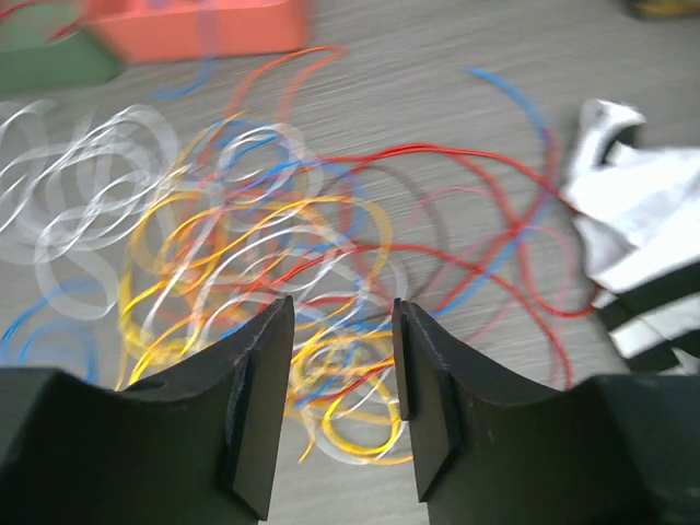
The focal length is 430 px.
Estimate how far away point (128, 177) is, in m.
0.387
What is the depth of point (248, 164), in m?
0.373
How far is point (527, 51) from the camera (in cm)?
35.6
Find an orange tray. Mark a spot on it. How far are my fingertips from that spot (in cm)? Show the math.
Where the fingertips would meet: at (343, 313), depth ≈ 14.9 cm
Orange tray: at (144, 32), depth ≈ 36.0 cm
Ahead = object depth − fingertip depth = 36.0 − 14.9 = 21.1 cm
Right of the fingertips ≈ -17.3 cm
Down from the fingertips ≈ -21.3 cm
Total distance = √(ahead² + right² + down²) = √(21.1² + (-17.3)² + (-21.3)²) = 34.6 cm
